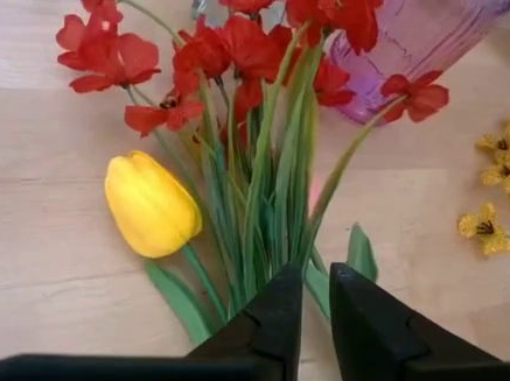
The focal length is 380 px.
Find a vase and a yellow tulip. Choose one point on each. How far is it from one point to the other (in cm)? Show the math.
Vase: pixel (416, 36), depth: about 19.0 cm
Yellow tulip: pixel (153, 206), depth: about 14.6 cm
Difference across the image: about 14.8 cm
Depth difference = 19.0 - 14.6 = 4.4 cm
Straight-line distance = sqrt(difference across the image^2 + depth difference^2) = sqrt(14.8^2 + 4.4^2) = 15.4 cm
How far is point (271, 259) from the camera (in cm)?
14.9
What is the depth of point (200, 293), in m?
0.170
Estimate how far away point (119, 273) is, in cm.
16.2
